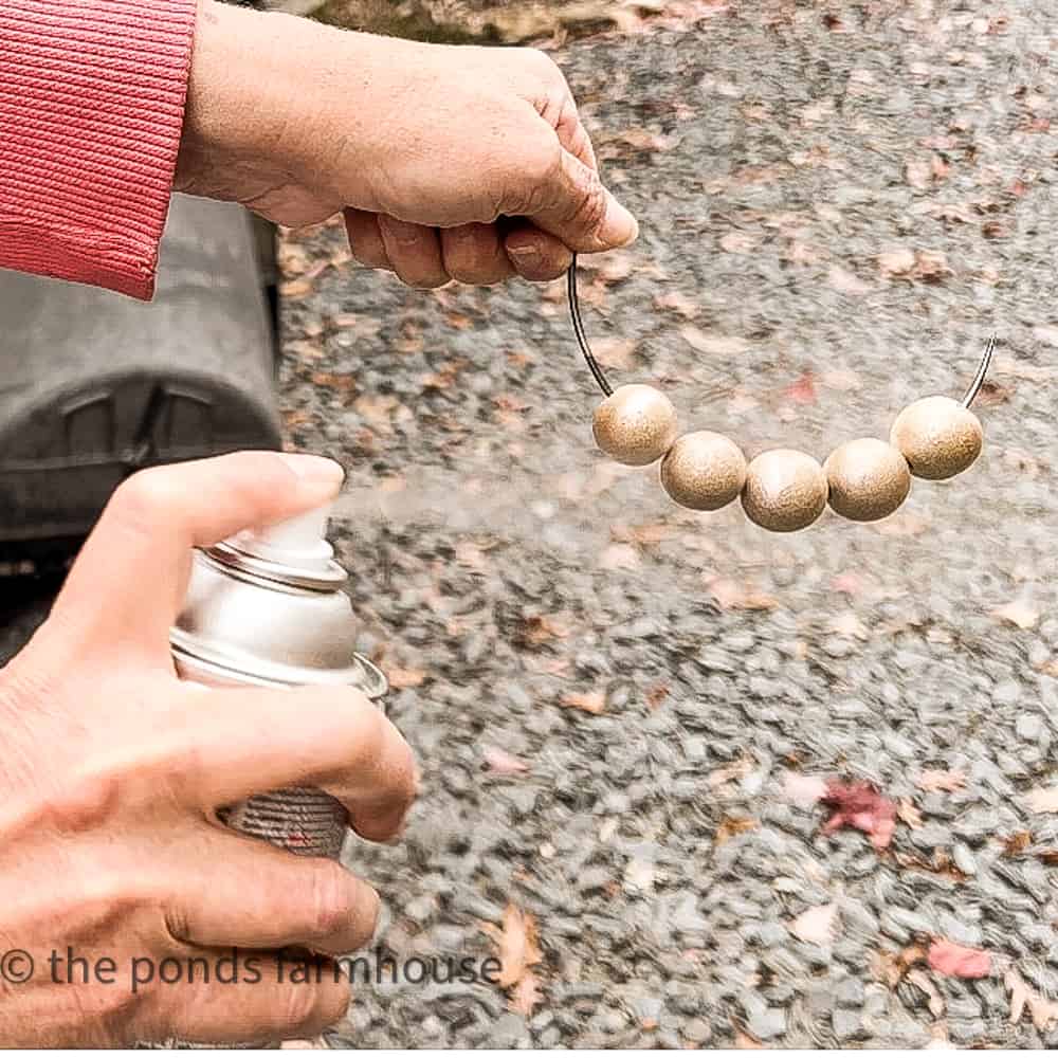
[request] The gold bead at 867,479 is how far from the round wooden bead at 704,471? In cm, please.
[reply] 5.1
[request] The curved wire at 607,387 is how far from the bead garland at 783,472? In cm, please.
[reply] 7.7
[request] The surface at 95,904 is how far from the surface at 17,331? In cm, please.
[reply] 45.6
